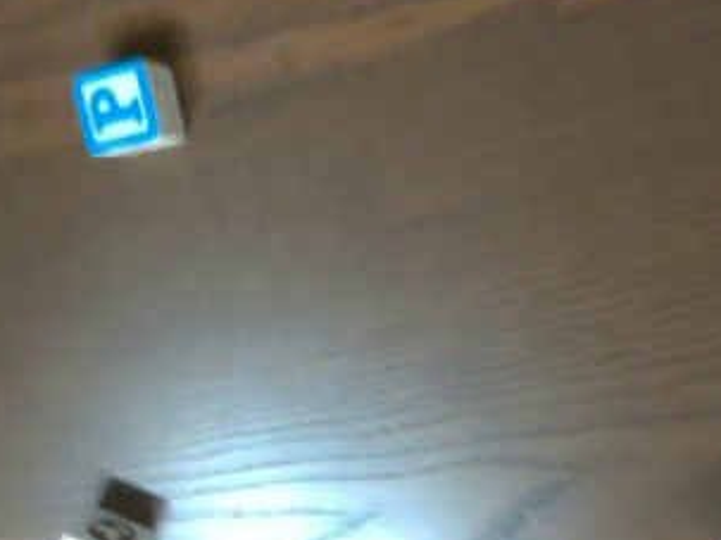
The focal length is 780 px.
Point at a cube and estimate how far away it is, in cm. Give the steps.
Location: (124, 91)
Edges: (79, 120), (178, 95)
Size in pixels = sqrt((178 - 79)**2 + (120 - 95)**2) = 102 px
Actual size ~ 3.9 cm
Depth = focal length * actual size / size in pixels = 780 * 3.9 / 102 = 29.8 cm
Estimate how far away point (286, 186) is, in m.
0.312
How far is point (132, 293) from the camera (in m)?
0.331
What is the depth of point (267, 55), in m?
0.303
